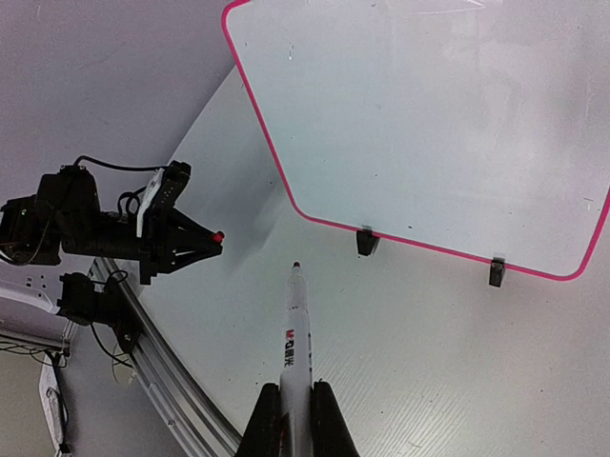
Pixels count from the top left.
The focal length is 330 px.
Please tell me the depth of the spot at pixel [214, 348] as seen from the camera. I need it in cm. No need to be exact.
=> Roughly 47cm.
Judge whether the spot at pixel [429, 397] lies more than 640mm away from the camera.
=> nope
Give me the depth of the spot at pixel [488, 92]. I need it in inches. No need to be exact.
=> 8in from the camera.
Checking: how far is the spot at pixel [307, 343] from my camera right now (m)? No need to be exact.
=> Close to 0.10m.
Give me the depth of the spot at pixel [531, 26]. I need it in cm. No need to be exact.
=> Roughly 14cm.
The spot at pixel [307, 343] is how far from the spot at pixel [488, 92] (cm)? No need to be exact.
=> 21cm
